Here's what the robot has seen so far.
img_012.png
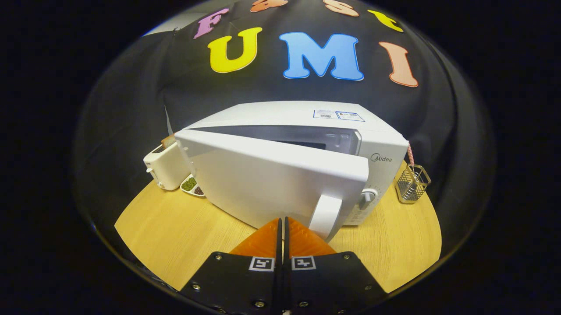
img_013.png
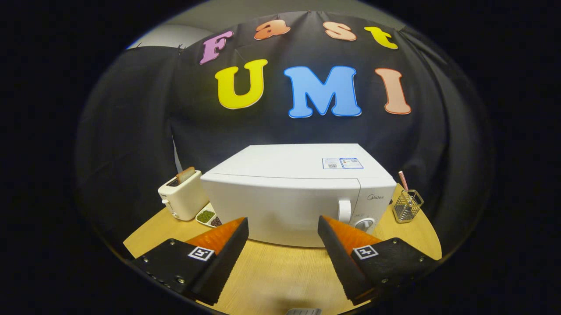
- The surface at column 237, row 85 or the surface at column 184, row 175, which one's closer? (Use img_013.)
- The surface at column 184, row 175
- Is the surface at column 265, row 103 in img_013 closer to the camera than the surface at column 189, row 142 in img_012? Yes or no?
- No
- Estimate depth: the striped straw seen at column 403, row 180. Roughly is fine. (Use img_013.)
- Approximately 36 cm
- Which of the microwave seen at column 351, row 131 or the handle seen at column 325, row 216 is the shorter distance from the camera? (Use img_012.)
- The handle
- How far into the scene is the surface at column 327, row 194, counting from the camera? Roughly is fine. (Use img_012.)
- Approximately 12 cm
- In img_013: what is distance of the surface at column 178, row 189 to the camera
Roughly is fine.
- Approximately 41 cm
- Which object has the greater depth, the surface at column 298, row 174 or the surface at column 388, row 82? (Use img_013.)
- The surface at column 388, row 82
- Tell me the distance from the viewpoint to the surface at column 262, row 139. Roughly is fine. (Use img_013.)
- Approximately 71 cm
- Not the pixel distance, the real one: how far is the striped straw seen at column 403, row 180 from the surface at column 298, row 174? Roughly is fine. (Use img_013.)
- Approximately 40 cm
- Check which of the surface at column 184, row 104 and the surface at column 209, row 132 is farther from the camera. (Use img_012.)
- The surface at column 184, row 104
